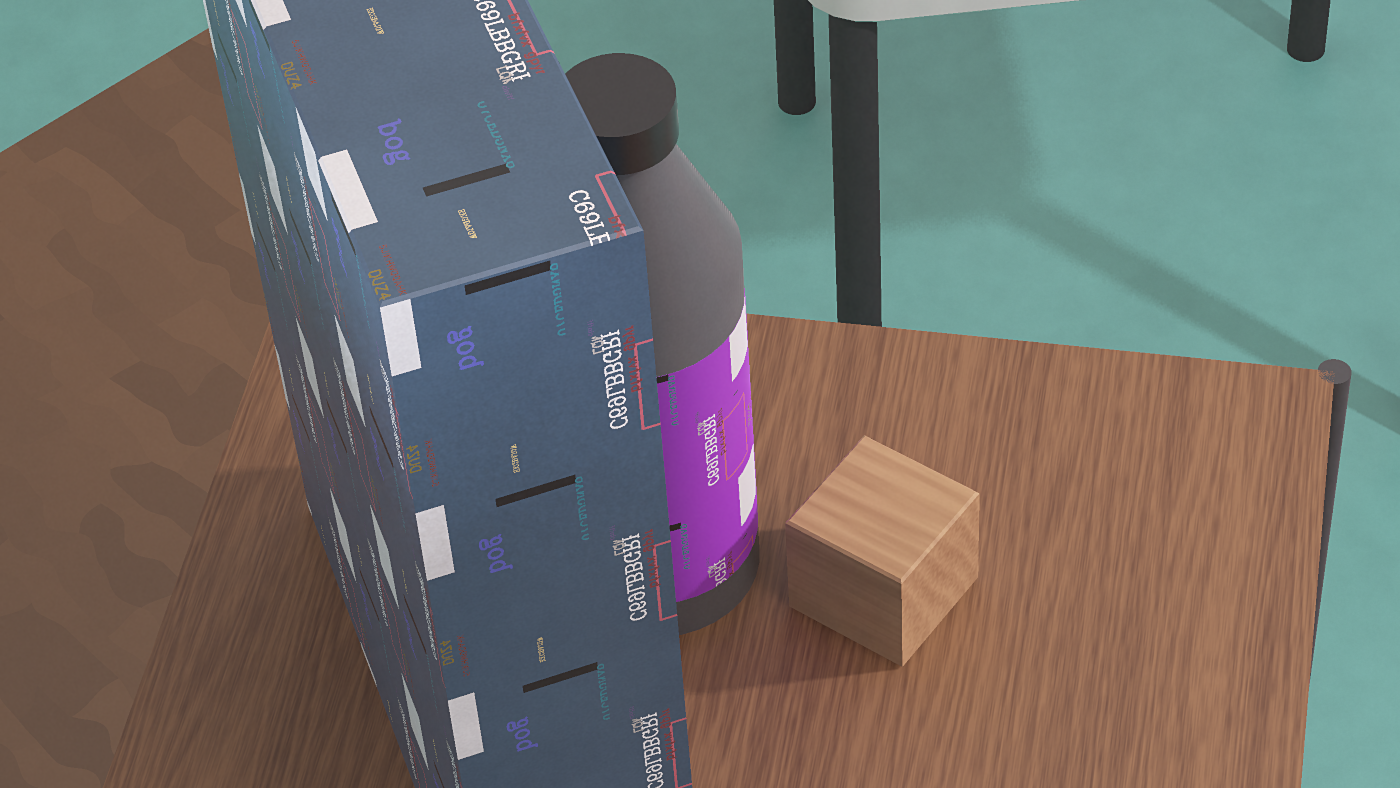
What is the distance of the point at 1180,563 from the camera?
3.194ft

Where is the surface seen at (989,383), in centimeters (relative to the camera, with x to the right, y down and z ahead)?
(8.5, -0.3, 102.2)

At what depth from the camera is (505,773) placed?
2.662ft

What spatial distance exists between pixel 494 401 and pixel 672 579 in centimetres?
8.3

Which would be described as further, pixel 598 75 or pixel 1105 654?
pixel 1105 654

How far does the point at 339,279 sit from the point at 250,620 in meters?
0.253

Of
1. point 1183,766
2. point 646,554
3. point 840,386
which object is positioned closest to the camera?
point 646,554

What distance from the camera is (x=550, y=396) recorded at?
72.4 cm

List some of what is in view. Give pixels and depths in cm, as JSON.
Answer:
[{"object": "cube", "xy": [883, 550], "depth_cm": 93.3}]

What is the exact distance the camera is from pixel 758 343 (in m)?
1.037

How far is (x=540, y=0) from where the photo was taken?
2651 mm

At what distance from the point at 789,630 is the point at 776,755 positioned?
0.140 feet

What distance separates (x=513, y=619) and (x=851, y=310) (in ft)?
4.584

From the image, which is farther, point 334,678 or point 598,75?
point 334,678

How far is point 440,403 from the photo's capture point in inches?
28.09

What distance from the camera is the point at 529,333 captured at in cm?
70.8

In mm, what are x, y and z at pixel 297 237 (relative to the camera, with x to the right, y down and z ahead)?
(-93, -36, 804)

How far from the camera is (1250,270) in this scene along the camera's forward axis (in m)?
2.426
